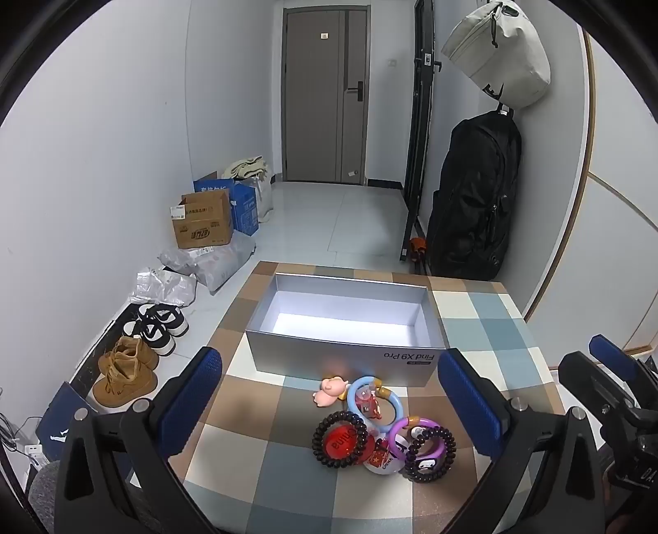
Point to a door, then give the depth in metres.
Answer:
[325,90], 1.930 metres

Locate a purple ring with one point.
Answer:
[405, 431]

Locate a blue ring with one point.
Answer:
[374,399]

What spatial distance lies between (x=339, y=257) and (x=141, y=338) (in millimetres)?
971

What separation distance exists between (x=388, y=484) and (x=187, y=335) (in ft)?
2.846

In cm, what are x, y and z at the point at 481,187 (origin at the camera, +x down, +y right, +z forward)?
(-19.3, 32.1, 43.4)

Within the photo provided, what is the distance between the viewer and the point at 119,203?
2.281ft

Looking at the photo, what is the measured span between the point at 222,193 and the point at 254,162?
0.432 meters

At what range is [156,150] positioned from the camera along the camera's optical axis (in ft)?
2.703

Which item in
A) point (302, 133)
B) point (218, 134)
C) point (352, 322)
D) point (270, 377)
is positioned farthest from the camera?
point (302, 133)

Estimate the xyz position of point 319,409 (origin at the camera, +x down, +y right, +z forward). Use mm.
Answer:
(123, -8, 219)

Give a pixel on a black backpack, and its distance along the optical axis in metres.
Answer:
[473, 197], 0.458 metres

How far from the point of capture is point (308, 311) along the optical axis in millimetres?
320

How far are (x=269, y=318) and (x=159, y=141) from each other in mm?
1100

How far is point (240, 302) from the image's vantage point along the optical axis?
0.341m

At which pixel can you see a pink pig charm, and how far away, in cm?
(331,388), 21.8 cm

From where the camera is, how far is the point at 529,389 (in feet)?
0.693

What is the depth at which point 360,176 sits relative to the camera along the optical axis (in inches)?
94.90

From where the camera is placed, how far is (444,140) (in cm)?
99.2

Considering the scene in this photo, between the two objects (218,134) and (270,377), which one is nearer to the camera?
(270,377)

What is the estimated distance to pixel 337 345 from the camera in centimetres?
21.3

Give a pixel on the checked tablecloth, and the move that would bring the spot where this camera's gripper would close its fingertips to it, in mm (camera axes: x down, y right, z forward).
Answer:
(288, 473), offset (125, -33, 33)

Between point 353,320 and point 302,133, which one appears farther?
point 302,133
